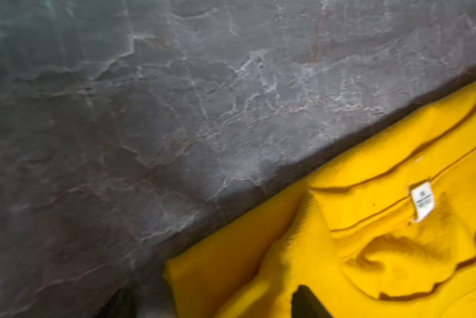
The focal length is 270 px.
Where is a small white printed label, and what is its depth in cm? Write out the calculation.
Position in the image: (422, 194)
Opposite edges: (420, 184), (425, 216)
Size in the image = √((425 - 420)² + (216 - 184)²) = 32 px
True size ≈ 1.7 cm
Depth = focal length · true size / size in the image = 270 · 1.7 / 32 = 14.3 cm
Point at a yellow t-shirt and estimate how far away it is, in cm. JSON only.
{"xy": [451, 294], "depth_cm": 15.2}
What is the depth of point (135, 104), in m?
0.093
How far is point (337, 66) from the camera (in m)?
0.125
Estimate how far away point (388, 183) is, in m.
0.129
